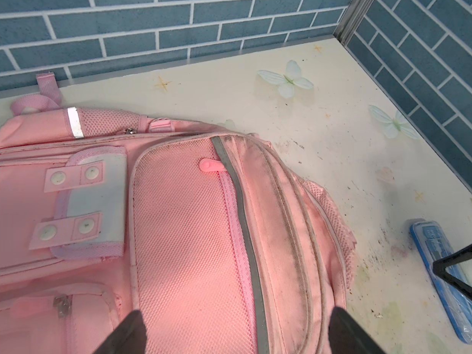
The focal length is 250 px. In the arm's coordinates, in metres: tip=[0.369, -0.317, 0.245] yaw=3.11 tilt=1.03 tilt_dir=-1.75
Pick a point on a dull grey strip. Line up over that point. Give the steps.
Dull grey strip: pixel (261, 323)
Going straight down, the gripper lands at: (192, 331)
Offset right in the image: about 0.056 m
Offset up in the image: about 0.005 m
Image right, in the arm's axes = (cos(yaw), sin(yaw)) = (cos(3.11), sin(3.11)) = (-1.000, 0.032)
Image up, in the arm's axes = (-sin(yaw), cos(yaw)) = (-0.032, -1.000)
Move = offset right * image right + offset up * image up = 0.056 * (-1.000, 0.032) + 0.005 * (-0.032, -1.000) = (-0.056, -0.003) m
Goal = tip + move = (0.369, -0.317) + (-0.056, -0.003) = (0.313, -0.320) m
Distance to move = sqrt((-0.056)^2 + (-0.003)^2) = 0.056 m
Lined up already (within 0.02 m)? 0.056 >= 0.02, so no
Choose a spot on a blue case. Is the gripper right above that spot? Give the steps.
Blue case: pixel (471, 324)
Going straight down, the gripper lands at: (192, 331)
Offset right in the image: about 0.393 m
Offset up in the image: about 0.006 m
Image right, in the arm's axes = (cos(yaw), sin(yaw)) = (cos(3.11), sin(3.11)) = (-1.000, 0.032)
Image up, in the arm's axes = (-sin(yaw), cos(yaw)) = (-0.032, -1.000)
Move = offset right * image right + offset up * image up = 0.393 * (-1.000, 0.032) + 0.006 * (-0.032, -1.000) = (-0.393, 0.007) m
Goal = tip + move = (0.369, -0.317) + (-0.393, 0.007) = (-0.024, -0.310) m
Distance to move = sqrt((-0.393)^2 + 0.007^2) = 0.393 m
Lined up (within 0.02 m)? 0.393 >= 0.02, so no
